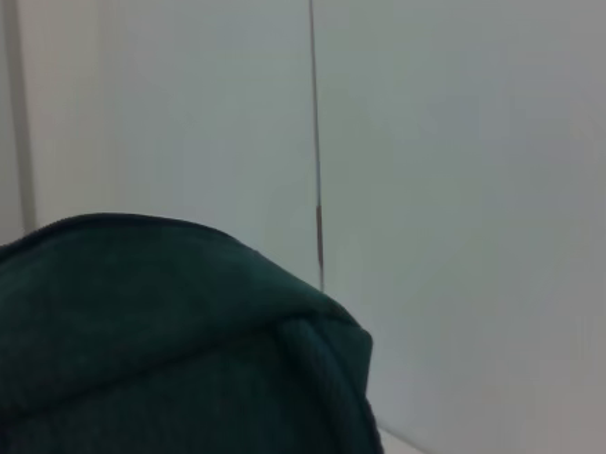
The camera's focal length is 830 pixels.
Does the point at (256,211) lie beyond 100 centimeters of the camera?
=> no
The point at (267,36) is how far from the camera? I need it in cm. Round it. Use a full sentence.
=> The point at (267,36) has a depth from the camera of 58 centimeters.
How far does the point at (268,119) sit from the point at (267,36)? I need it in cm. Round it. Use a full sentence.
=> distance from the point at (267,36) to the point at (268,119) is roughly 6 centimeters
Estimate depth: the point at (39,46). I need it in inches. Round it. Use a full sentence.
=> The z-distance from the camera to the point at (39,46) is 40 inches.
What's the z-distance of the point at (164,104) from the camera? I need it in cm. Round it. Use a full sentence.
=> From the viewpoint of this photo, the point at (164,104) is 74 centimeters away.
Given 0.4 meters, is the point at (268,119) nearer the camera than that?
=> no
